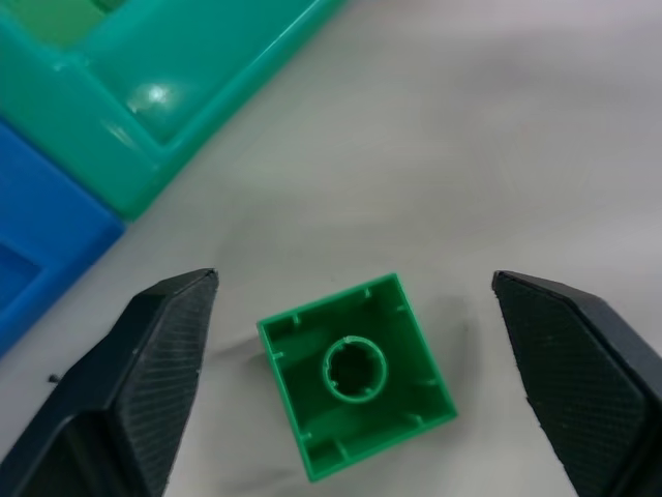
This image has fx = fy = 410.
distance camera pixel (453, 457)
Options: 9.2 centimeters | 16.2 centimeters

9.2 centimeters

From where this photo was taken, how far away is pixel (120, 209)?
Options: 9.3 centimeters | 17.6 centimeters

9.3 centimeters

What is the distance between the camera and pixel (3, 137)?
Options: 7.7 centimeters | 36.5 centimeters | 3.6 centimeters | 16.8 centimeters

7.7 centimeters

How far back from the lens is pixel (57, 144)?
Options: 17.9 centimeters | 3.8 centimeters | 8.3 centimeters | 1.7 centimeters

8.3 centimeters

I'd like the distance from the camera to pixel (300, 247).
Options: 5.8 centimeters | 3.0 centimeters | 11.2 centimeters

11.2 centimeters

